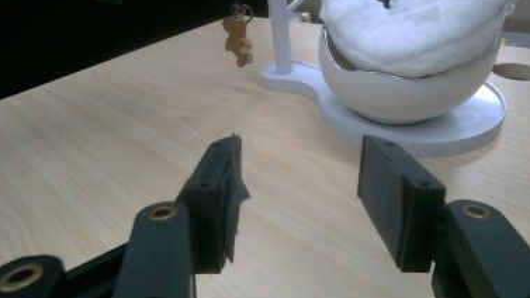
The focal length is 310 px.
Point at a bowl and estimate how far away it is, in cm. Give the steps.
Position in the image: (405, 90)
Edges: (322, 72), (477, 91)
Size in pixels = √((477 - 322)² + (91 - 72)²) = 156 px
True size ≈ 11.4 cm
Distance = focal length × true size / size in pixels = 310 × 11.4 / 156 = 22.7 cm
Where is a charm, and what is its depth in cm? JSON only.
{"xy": [236, 37], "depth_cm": 33.3}
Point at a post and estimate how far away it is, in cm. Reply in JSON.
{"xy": [279, 18], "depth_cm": 33.5}
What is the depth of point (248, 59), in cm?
34.7
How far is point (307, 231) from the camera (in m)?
0.196
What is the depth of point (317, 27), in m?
0.552
